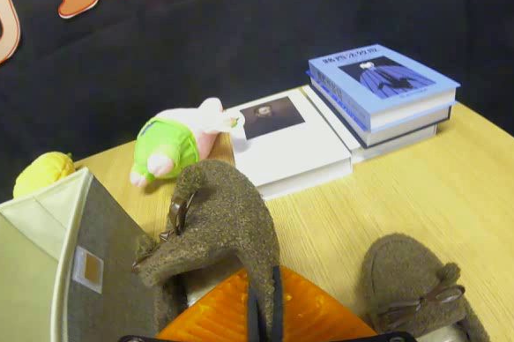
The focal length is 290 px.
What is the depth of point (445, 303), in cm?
15.6
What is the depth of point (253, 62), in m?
0.721
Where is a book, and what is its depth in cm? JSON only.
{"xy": [291, 153], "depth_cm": 42.3}
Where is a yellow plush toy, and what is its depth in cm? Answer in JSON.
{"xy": [52, 165], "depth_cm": 48.5}
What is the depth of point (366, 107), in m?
0.355
